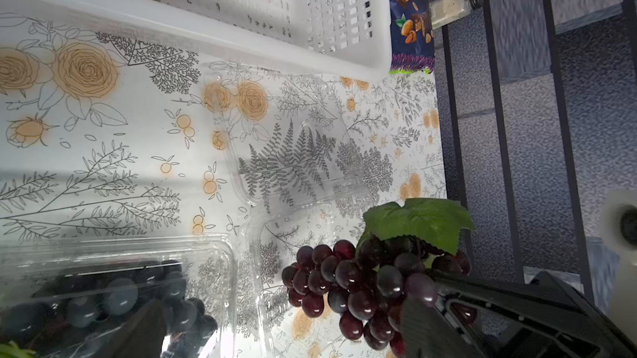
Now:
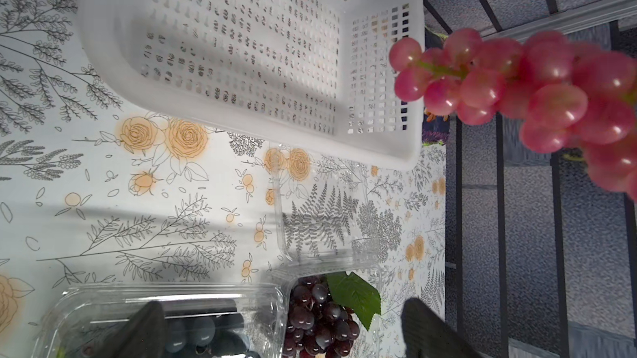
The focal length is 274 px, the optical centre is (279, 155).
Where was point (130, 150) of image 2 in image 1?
[1, 91]
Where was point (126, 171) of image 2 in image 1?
[0, 117]
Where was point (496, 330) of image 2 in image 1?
[509, 261]
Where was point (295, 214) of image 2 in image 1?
[256, 158]
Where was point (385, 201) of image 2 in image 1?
[369, 138]
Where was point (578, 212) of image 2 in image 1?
[587, 118]
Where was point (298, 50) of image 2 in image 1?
out of view
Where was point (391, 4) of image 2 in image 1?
out of view
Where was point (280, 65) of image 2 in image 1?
out of view
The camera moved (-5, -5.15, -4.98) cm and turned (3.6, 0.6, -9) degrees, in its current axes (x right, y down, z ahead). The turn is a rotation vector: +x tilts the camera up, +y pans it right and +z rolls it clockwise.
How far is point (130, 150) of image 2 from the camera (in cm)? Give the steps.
Match in image 1: (1, 91)
Lens distortion: small
Corrected for the turn = (1, 91) rotated by (-3.6, -0.6, 9) degrees = (12, 66)
Shift in x = 12 − 130 = -118 px
Pixels from centre = 12 − 279 = -267 px
Depth = (focal length × move right − pixels from centre × move ahead) ÷ shift = (274 × (-5) − (-267) × (-4.98)) ÷ (-118) = (-1370 − 1329.66) ÷ (-118) = -2699.66 ÷ (-118) = 22.9 cm
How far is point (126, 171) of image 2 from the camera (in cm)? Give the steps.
Match in image 1: (0, 117)
Lens distortion: small
Corrected for the turn = (0, 117) rotated by (-3.6, -0.6, 9) degrees = (5, 91)
Shift in x = 5 − 126 = -121 px
Pixels from centre = 5 − 279 = -274 px
Depth = (focal length × move right − pixels from centre × move ahead) ÷ shift = (274 × (-5) − (-274) × (-4.98)) ÷ (-121) = (-1370 − 1364.52) ÷ (-121) = -2734.52 ÷ (-121) = 22.6 cm
